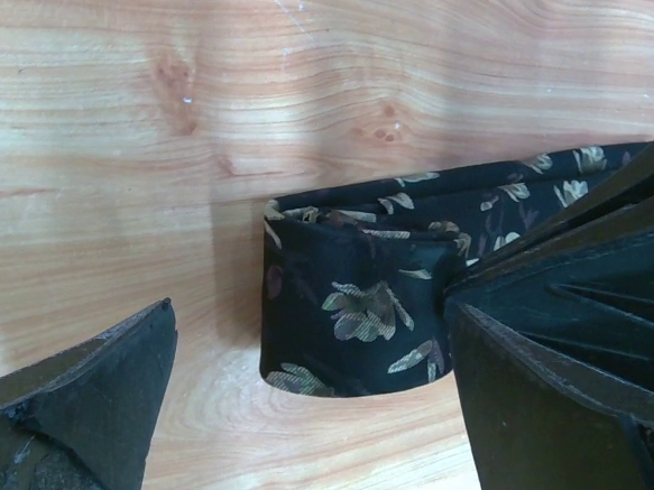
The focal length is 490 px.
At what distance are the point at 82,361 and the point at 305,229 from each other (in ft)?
0.25

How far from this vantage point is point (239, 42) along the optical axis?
0.585 feet

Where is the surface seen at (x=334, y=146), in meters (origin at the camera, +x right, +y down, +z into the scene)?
(0.003, -0.041, 0.202)

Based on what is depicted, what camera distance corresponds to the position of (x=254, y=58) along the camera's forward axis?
18.1cm

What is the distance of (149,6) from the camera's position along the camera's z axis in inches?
6.38

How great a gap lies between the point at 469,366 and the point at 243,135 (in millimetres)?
114

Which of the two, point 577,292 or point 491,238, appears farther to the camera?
point 491,238

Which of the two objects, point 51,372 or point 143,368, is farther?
point 143,368

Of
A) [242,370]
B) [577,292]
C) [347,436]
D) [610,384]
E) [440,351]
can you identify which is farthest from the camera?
[347,436]

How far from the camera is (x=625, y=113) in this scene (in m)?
0.30

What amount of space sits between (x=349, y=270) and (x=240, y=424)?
3.35 inches

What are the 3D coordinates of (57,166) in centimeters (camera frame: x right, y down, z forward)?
(-8.6, -2.5, 15.2)

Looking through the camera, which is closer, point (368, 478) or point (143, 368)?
point (143, 368)

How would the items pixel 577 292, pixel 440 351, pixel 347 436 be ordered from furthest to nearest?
pixel 347 436, pixel 440 351, pixel 577 292

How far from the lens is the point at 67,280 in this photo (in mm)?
157

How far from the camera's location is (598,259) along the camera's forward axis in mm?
140

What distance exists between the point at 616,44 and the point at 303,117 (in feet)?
0.71

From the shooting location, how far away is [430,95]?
224 mm

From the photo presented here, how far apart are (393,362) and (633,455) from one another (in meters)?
0.10

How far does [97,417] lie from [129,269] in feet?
0.26

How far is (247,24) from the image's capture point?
179 millimetres

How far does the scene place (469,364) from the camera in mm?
130

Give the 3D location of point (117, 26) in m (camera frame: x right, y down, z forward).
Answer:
(-0.069, -0.071, 0.157)
